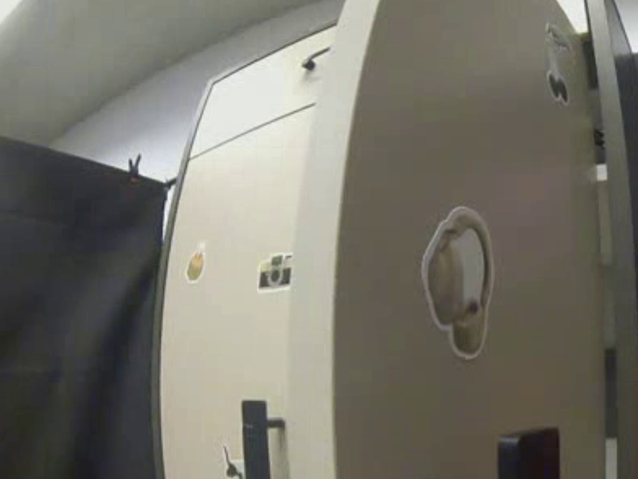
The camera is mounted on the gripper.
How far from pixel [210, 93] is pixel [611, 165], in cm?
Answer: Looks like 62.0 centimeters.
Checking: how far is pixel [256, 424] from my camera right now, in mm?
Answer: Around 438 millimeters.
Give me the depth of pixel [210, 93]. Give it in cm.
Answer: Pixel [210, 93] sits about 78.2 centimeters away.
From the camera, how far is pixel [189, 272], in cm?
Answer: Looks like 63.3 centimeters.
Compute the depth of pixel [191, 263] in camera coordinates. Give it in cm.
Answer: 63.7 centimeters.
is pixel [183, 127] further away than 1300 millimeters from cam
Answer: Yes.
